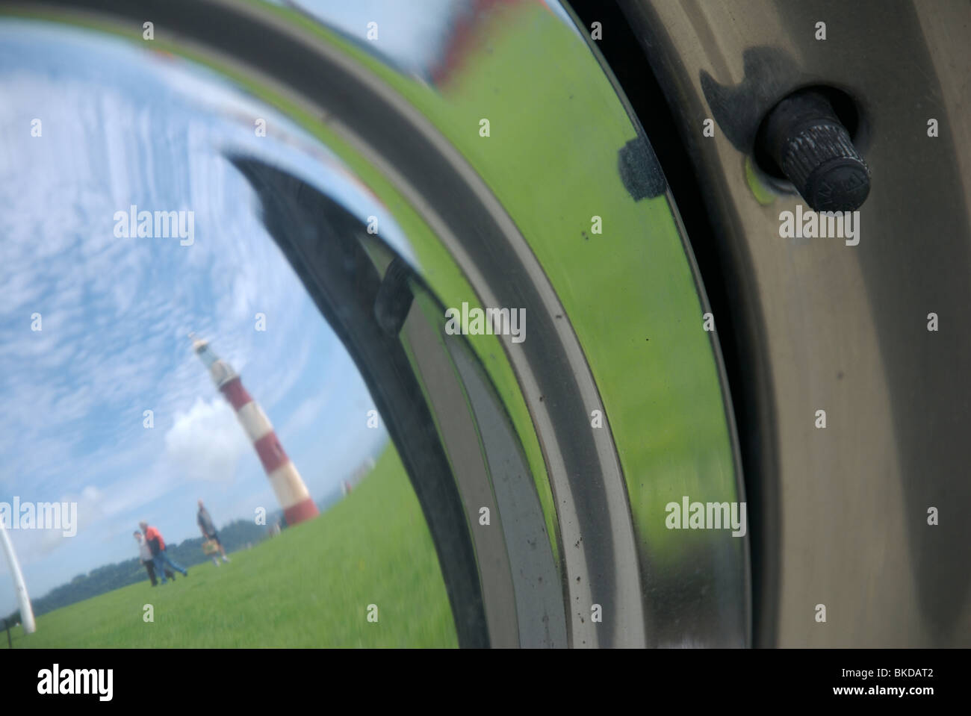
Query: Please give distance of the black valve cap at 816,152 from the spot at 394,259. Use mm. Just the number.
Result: 55
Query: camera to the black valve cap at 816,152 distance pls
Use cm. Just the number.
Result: 11.1
